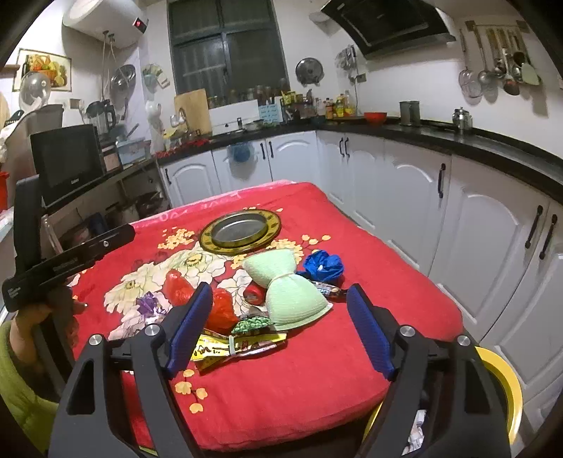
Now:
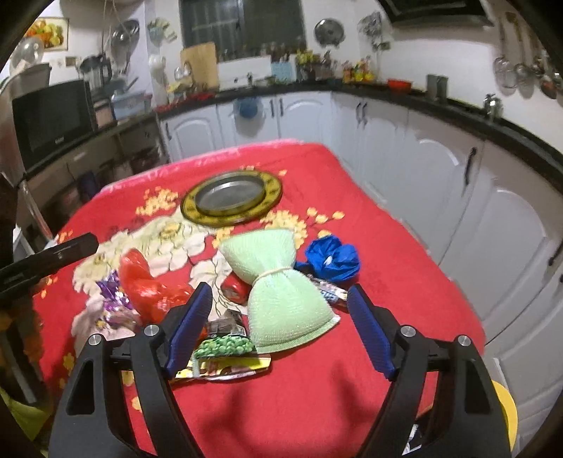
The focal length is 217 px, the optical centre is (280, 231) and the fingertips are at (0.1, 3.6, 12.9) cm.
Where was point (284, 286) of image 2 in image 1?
[290, 285]
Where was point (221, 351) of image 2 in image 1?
[252, 326]
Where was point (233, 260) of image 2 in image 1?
[253, 271]
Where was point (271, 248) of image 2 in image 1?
[278, 261]
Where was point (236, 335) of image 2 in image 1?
[260, 317]
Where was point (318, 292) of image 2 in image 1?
[316, 288]
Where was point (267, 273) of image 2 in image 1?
[278, 277]
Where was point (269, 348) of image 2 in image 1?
[284, 327]
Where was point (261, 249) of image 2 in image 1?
[271, 262]
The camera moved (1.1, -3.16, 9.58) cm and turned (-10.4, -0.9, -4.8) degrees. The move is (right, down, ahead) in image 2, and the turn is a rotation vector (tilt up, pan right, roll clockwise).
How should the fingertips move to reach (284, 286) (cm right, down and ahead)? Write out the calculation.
Match in image 1: (290, 285)
Lens distortion: small
Corrected for the turn = (290, 285) rotated by (10.4, 0.9, 4.8) degrees = (290, 245)
Parallax in y = 245 − 286 = -41 px
Pixels from centre = 245 − 231 = 14 px
Depth = (focal length × move down − pixels from centre × move ahead) ÷ parallax = (217 × (-3.16) − 14 × 9.58) ÷ (-41) = (-685.72 − 134.12) ÷ (-41) = -819.84 ÷ (-41) = 20.0 cm
Right of the camera = (x − centre x) × depth ÷ focal length = (284 − 280) × 20.0 ÷ 217 = 0.4 cm
Down from the camera = (y − centre y) × depth ÷ focal length = (286 − 231) × 20.0 ÷ 217 = 5.1 cm
From the fingertips = (right, down, depth) − fingertips = (0.4, 5.1, 20.0) − (0.1, 3.6, 12.9) = (0.3, 1.5, 7.1) cm
Would the fingertips close on that exact spot? no
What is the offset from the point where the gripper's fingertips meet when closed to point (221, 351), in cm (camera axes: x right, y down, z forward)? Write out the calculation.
Match in image 1: (252, 326)
Lens distortion: too large to triangulate
Depth ≈ 14.7 cm
Right of the camera ≈ -4.6 cm
Down from the camera ≈ 9.4 cm
From the fingertips = (right, down, depth) − fingertips = (-4.6, 9.4, 14.7) − (0.1, 3.6, 12.9) = (-4.7, 5.8, 1.8) cm
Would the fingertips close on that exact spot? no
